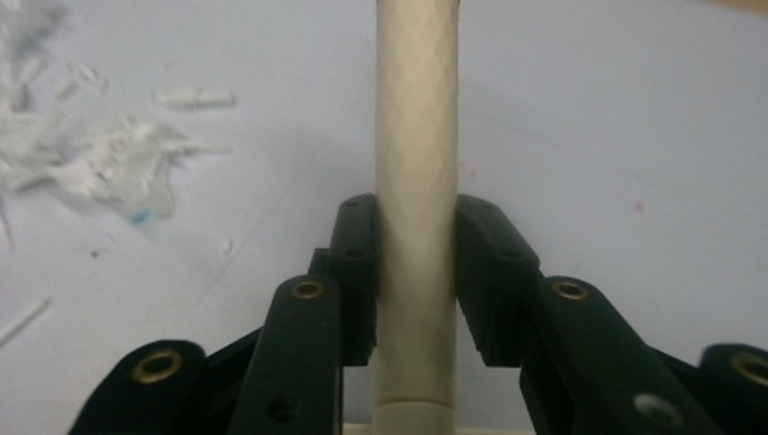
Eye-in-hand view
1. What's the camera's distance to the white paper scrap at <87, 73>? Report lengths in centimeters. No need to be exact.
20 centimeters
